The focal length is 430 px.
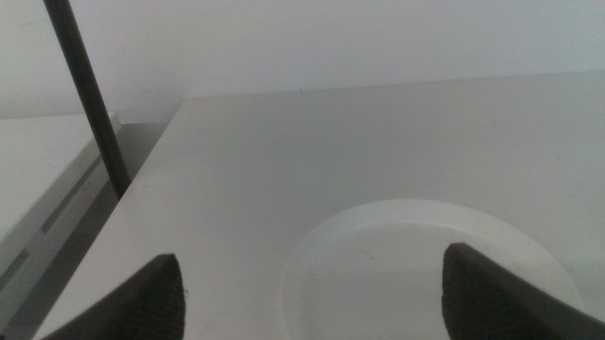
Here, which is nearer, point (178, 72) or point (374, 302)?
point (374, 302)

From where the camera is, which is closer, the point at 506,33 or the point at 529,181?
the point at 529,181

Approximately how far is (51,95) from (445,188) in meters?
0.57

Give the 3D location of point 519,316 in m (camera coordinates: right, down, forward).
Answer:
(0.041, 0.028, 0.081)

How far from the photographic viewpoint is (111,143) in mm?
418

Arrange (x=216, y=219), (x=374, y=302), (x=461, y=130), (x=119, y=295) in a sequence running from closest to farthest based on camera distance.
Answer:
(x=119, y=295) < (x=374, y=302) < (x=216, y=219) < (x=461, y=130)

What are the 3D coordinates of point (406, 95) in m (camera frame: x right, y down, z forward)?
(0.143, -0.102, 0.587)

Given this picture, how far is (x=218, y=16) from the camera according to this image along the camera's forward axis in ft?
1.86

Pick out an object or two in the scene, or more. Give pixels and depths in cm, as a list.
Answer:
- dark thin pole [90, 94]: 39.1 cm

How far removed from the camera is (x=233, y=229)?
0.37 meters

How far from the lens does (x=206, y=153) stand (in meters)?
0.49

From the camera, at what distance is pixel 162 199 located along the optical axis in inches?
16.43

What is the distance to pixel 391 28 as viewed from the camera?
57.0 centimetres

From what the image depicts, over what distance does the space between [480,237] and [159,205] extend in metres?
0.28

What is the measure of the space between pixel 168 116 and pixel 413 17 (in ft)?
1.24

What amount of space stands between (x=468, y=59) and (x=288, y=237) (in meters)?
0.40

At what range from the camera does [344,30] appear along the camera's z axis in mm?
573

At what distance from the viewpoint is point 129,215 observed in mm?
399
